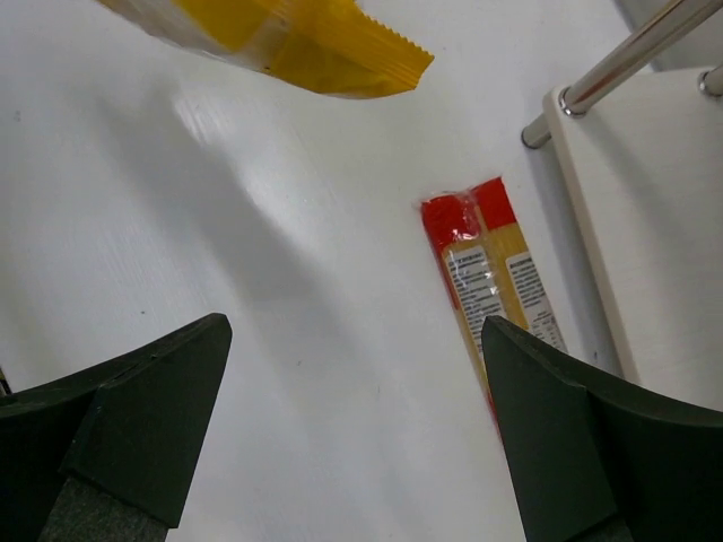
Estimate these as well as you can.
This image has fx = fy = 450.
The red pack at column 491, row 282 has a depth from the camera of 391 mm.
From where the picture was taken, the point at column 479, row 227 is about 397 mm away.
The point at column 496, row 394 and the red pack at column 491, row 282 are 267 mm apart.
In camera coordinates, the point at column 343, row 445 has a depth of 367 mm.
